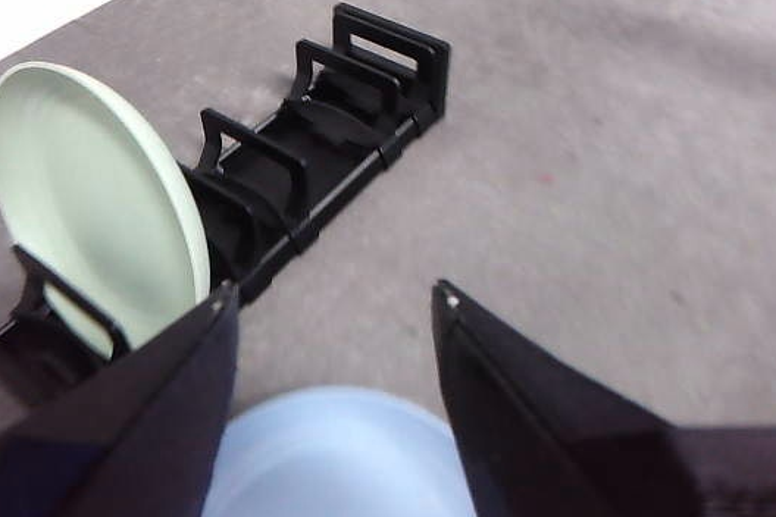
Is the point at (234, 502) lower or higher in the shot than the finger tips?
The point at (234, 502) is lower in the shot.

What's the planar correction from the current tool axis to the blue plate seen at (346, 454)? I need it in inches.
0.2 inches right and 8.7 inches down, then it's aligned.

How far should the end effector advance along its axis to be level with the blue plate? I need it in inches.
7.6 inches more.

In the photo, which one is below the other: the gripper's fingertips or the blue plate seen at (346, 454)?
The blue plate seen at (346, 454) appears below the gripper's fingertips in the photo.

